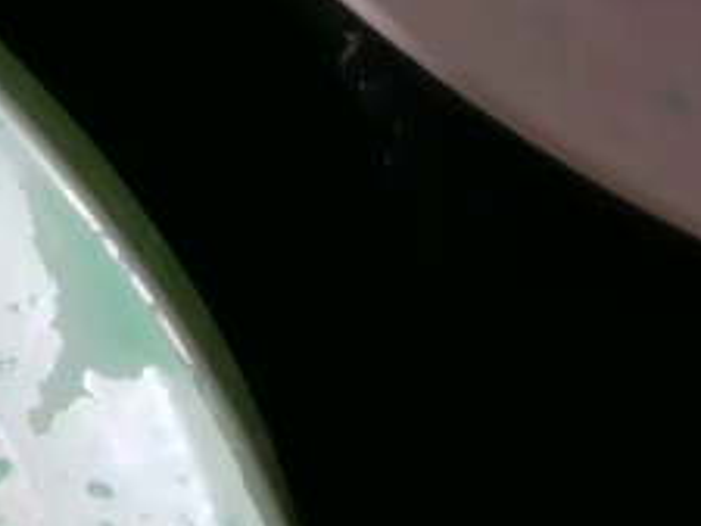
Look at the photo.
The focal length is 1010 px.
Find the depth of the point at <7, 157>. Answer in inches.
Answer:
About 3.4 in.
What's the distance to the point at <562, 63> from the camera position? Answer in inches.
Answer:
About 3.0 in.
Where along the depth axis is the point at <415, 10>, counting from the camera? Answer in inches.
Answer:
About 3.1 in.
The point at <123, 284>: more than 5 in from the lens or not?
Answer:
No.
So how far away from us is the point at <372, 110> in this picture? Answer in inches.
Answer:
About 3.4 in.
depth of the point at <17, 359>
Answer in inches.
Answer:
About 3.7 in.
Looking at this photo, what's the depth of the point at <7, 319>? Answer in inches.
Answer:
About 3.6 in.
